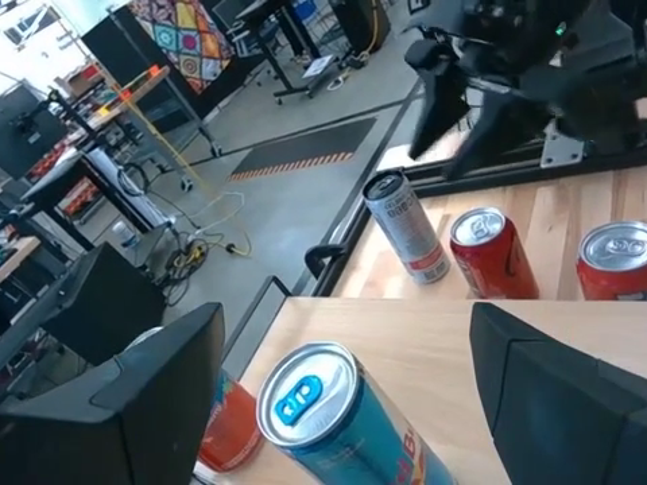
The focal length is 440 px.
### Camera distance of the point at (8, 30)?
Around 3.92 meters.

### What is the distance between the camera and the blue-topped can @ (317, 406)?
The depth is 0.18 meters.

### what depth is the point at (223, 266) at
Close to 2.77 meters.

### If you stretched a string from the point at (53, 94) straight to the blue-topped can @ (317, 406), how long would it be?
I get 3.42 meters.

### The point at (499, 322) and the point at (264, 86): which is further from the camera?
The point at (264, 86) is more distant.

